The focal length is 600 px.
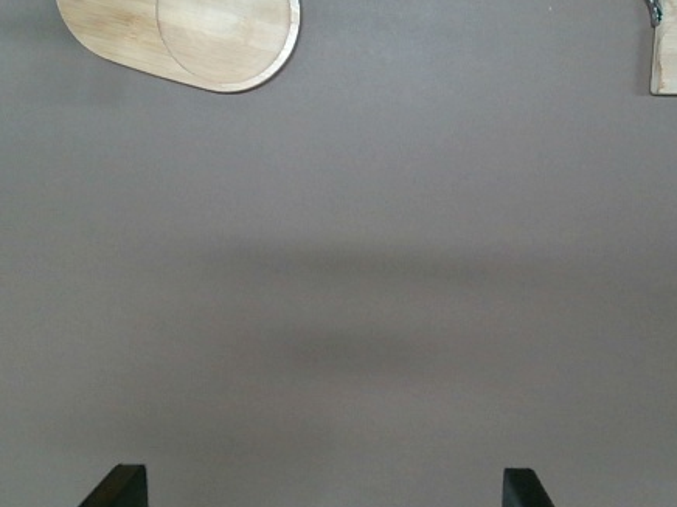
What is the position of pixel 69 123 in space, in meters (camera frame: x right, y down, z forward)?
(-0.253, -0.123, 0.576)

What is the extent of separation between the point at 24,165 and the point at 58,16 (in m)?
0.143

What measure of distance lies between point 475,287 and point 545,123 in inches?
6.73

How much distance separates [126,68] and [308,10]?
177mm

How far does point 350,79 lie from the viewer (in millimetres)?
557

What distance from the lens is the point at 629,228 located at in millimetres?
574

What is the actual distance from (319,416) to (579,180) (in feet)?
1.157

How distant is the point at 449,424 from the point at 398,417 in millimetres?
54

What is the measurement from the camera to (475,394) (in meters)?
0.616

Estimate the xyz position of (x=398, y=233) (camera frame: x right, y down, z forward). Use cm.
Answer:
(5.9, -2.0, 58.4)

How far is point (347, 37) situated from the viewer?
21.62 inches

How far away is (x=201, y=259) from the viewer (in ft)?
1.961

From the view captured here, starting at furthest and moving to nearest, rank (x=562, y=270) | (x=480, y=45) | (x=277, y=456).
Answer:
(x=277, y=456)
(x=562, y=270)
(x=480, y=45)

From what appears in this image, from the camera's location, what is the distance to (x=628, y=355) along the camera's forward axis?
0.601 meters

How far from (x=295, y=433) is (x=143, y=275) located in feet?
0.738

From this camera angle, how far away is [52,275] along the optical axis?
23.89 inches

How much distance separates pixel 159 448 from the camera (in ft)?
2.105

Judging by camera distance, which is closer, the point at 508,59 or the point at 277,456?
the point at 508,59

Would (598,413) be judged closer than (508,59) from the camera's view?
No

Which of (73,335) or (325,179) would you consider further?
(73,335)

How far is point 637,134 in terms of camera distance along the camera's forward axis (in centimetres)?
55.5

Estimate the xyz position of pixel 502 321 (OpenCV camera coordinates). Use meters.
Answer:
(0.165, 0.069, 0.598)

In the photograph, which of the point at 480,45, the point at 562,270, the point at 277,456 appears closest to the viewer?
the point at 480,45
